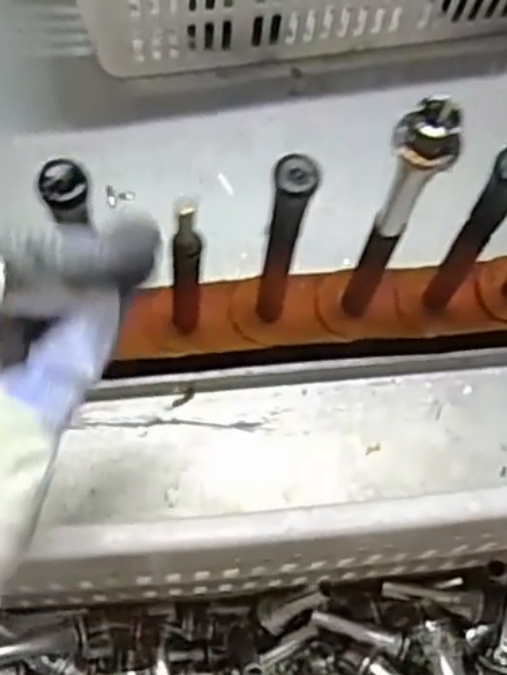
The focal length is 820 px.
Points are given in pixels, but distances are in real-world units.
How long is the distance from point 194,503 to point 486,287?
0.225 meters

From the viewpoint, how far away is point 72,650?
0.490m

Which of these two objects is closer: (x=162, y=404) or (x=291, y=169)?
(x=291, y=169)

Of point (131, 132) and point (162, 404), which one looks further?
point (131, 132)

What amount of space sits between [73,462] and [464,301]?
0.260m

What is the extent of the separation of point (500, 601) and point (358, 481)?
0.516ft

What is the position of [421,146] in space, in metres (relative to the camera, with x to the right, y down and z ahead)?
(0.069, -0.077, 0.363)

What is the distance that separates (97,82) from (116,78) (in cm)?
1.4

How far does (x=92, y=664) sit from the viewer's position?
51.7cm

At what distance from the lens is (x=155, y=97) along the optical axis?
2.013 ft

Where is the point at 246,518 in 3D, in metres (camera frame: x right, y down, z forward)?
(-0.004, 0.084, 0.369)

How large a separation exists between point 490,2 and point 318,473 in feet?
1.171

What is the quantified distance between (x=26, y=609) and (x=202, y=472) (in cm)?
15.5

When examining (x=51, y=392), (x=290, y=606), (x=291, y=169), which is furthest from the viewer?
(x=290, y=606)

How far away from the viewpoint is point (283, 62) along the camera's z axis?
62.4 cm

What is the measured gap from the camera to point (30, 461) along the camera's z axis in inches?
10.30

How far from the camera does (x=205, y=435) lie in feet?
1.637

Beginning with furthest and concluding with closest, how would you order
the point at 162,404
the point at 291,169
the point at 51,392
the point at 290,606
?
the point at 290,606
the point at 162,404
the point at 291,169
the point at 51,392

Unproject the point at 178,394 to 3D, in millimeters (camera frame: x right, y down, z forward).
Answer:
(-47, 36, 507)

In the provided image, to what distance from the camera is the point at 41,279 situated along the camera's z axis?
281mm

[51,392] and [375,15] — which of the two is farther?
[375,15]

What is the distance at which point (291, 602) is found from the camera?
1.815 ft

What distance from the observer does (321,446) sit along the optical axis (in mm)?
500
